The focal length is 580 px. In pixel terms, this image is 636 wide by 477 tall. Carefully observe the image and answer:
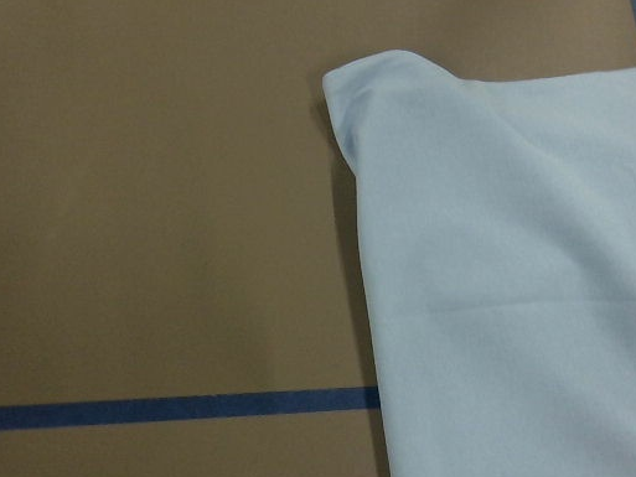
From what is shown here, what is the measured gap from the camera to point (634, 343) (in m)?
0.285

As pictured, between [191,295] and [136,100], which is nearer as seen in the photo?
[191,295]

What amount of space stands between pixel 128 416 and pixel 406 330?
0.127m

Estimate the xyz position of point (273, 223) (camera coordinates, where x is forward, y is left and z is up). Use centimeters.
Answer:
(28.1, 2.2, 0.7)

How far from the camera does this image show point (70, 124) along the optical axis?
284 mm

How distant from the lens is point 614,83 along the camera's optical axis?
334 millimetres

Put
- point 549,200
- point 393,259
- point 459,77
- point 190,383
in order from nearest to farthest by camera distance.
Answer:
1. point 190,383
2. point 393,259
3. point 549,200
4. point 459,77

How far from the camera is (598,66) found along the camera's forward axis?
0.337m

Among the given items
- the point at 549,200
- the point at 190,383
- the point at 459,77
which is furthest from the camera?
the point at 459,77

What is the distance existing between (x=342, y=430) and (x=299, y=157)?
13.4 centimetres

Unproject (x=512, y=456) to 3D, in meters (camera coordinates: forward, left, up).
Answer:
(0.259, -0.088, -0.099)

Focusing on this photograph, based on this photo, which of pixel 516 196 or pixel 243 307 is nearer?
pixel 243 307

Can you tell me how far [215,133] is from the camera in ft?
0.957

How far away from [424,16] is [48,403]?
10.86 inches

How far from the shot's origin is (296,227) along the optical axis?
0.282 metres

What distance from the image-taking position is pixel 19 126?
0.280m

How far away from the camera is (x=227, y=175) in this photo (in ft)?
0.937

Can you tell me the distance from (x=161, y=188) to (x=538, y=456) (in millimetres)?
217

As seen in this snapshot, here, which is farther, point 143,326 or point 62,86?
point 62,86

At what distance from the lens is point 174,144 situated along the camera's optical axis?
0.287 metres

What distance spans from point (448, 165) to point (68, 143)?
0.616 ft

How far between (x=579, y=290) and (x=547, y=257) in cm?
2.3

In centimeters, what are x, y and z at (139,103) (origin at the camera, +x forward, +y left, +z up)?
(29.2, 8.9, 6.8)
